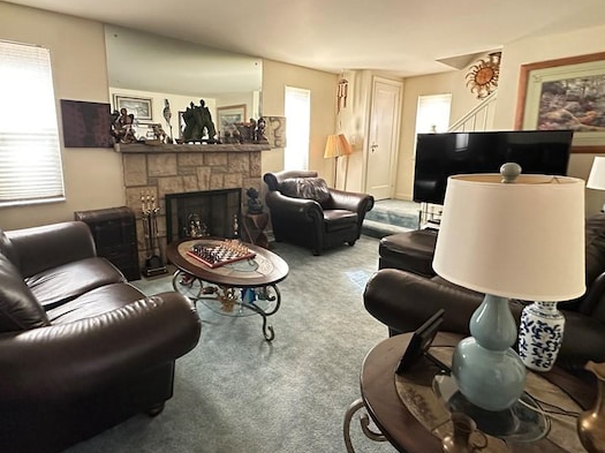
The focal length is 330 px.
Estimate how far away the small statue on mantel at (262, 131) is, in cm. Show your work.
Endpoints: (260, 116), (262, 143)
Physical span ≈ 35.1 cm
Span in pixels = sqrt((262 - 260)^2 + (143 - 116)^2) = 27 px
Distance = focal length * physical span / span in pixels = 330 * 35.1 / 27 = 429.0 cm
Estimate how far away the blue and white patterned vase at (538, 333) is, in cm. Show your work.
Endpoints: (544, 302), (537, 371)
Physical span ≈ 21.8 cm
Span in pixels = sqrt((544 - 537)^2 + (371 - 302)^2) = 69 px
Distance = focal length * physical span / span in pixels = 330 * 21.8 / 69 = 104.3 cm
